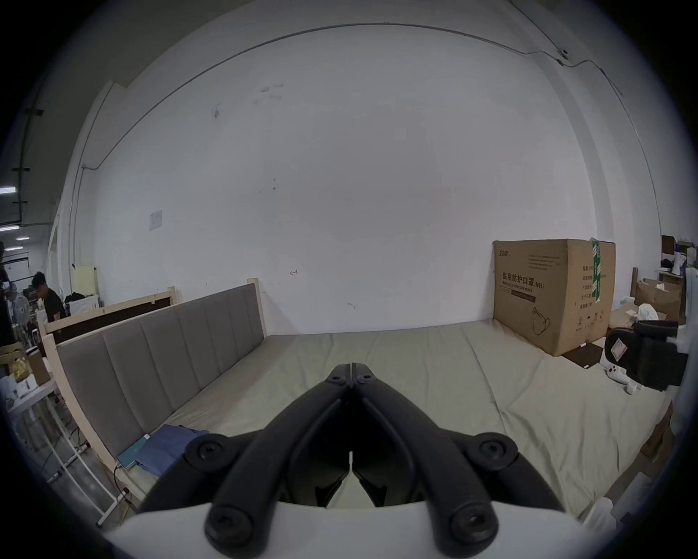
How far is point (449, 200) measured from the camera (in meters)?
1.070

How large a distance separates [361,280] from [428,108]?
123.4cm

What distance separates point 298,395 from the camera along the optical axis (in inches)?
24.66

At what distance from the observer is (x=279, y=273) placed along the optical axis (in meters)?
1.225

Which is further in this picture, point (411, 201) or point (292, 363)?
point (411, 201)

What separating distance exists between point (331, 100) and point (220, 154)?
0.884 meters

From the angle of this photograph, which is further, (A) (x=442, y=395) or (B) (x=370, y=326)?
(B) (x=370, y=326)

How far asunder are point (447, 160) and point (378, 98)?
617 mm

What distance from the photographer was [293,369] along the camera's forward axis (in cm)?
81.0

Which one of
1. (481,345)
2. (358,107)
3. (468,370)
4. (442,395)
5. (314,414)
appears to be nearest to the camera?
(314,414)

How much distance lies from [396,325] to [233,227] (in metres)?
1.221

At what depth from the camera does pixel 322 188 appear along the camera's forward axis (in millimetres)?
1132

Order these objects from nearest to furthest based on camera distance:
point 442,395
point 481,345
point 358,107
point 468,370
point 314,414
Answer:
point 314,414, point 442,395, point 468,370, point 481,345, point 358,107

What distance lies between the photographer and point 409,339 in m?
1.018

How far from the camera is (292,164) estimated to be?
112.6cm

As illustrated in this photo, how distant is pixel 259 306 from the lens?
4.001ft

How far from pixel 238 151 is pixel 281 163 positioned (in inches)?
15.62

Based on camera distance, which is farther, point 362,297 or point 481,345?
point 362,297

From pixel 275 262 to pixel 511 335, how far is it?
1405 millimetres

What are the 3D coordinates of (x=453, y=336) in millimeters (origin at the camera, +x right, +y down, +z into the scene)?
(545, 291, 972)

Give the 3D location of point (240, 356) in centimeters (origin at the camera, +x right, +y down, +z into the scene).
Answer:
(-56.2, 39.2, 92.9)

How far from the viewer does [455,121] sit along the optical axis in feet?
3.204

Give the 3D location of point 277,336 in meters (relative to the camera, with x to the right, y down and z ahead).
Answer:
(-0.454, 0.354, 1.229)
